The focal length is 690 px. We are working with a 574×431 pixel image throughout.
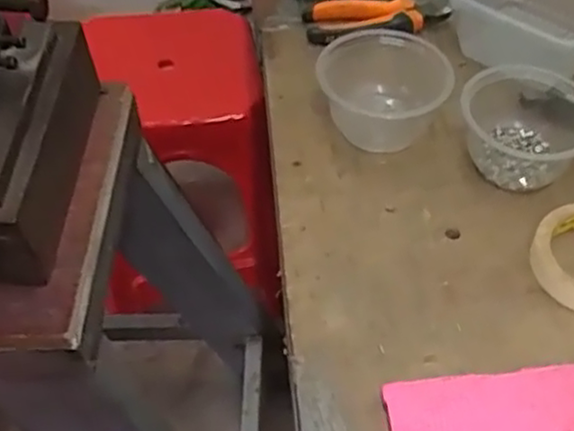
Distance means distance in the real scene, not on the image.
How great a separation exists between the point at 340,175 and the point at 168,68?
0.597 meters

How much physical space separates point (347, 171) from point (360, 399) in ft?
0.712

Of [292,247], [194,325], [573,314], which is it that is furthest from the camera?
[194,325]

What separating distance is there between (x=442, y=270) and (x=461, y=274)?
1.5 centimetres

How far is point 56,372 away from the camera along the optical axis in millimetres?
593

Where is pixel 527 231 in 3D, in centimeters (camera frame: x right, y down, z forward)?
(19.7, 1.3, 54.5)

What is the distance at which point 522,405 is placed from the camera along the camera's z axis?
44.1cm

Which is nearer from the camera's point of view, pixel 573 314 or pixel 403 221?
pixel 573 314

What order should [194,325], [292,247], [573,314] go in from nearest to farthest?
[573,314], [292,247], [194,325]

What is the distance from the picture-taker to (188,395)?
3.945ft

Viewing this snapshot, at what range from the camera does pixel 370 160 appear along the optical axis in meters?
0.613

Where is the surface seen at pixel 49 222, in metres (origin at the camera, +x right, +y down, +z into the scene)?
(-0.219, 0.009, 0.699)

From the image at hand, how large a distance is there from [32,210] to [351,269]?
0.330m

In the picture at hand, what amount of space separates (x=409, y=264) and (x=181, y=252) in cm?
43.4

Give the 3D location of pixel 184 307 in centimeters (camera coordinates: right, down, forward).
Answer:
(-14.6, 13.8, 105.4)

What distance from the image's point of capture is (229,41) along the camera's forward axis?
1.110 metres

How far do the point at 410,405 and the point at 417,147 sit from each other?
0.834ft

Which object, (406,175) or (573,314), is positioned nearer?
(573,314)

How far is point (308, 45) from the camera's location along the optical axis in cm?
70.7

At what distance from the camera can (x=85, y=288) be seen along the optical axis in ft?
1.940

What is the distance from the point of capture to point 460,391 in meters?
0.449

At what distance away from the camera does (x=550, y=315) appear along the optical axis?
0.496 metres

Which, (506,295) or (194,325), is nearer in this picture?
(506,295)
